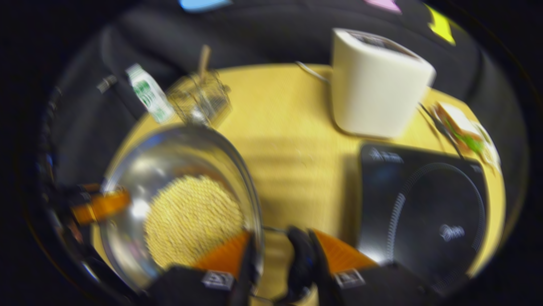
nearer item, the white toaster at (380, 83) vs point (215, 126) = white toaster at (380, 83)
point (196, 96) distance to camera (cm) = 27.8
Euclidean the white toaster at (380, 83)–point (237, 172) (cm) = 19.4
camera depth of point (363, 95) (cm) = 17.4
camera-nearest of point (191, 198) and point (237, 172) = point (237, 172)
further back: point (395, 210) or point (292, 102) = point (292, 102)
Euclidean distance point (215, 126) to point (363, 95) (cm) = 26.8
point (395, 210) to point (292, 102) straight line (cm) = 28.6
